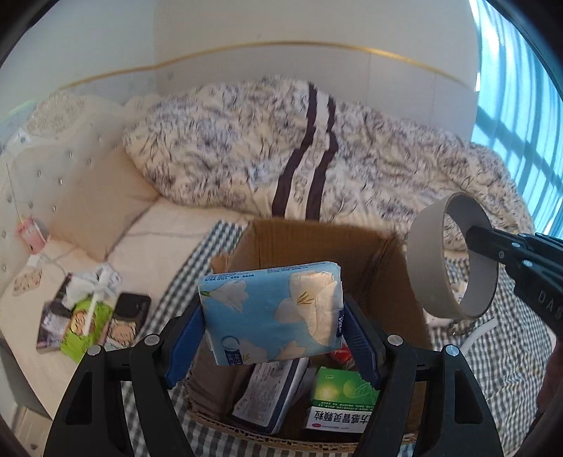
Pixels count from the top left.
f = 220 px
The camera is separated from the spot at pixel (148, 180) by 60 centimetres.
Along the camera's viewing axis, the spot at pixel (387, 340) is 7 centimetres out.
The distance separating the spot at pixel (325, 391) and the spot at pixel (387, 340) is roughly 17 centimetres.
